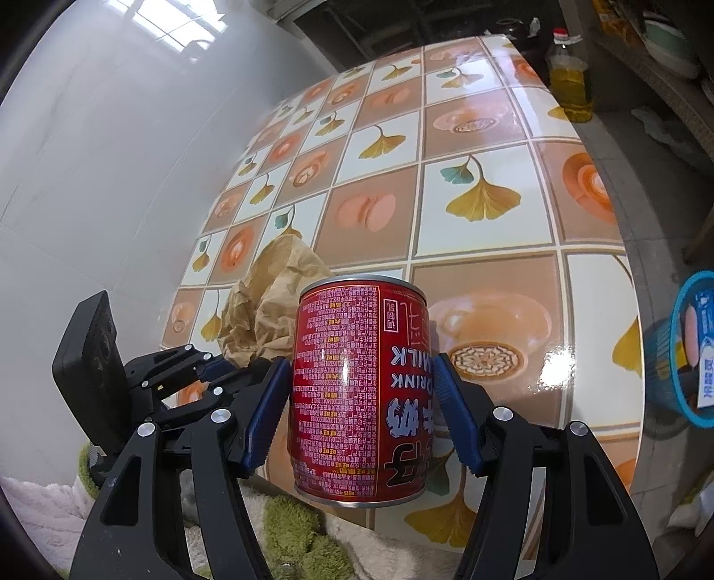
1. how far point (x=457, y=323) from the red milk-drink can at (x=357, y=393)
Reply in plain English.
The distance of point (x=457, y=323) from the red milk-drink can at (x=357, y=393) is about 7.9 centimeters.
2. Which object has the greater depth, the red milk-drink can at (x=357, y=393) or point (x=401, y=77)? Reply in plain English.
Of the red milk-drink can at (x=357, y=393) and point (x=401, y=77), the one with the larger depth is point (x=401, y=77).
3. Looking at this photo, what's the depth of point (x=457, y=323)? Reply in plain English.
The z-distance from the camera to point (x=457, y=323) is 14.6 centimeters.
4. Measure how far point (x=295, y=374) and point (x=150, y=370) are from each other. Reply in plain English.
Measured in 3D, the distance from point (x=295, y=374) to point (x=150, y=370) is 16.3 centimeters.
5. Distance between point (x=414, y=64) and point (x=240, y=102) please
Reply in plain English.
Taking depth into account, point (x=414, y=64) and point (x=240, y=102) are 51.8 centimeters apart.
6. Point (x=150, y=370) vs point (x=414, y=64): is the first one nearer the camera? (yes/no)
Yes
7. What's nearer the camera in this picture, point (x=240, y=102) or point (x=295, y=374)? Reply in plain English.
Between point (x=240, y=102) and point (x=295, y=374), the lens is nearest to point (x=295, y=374).
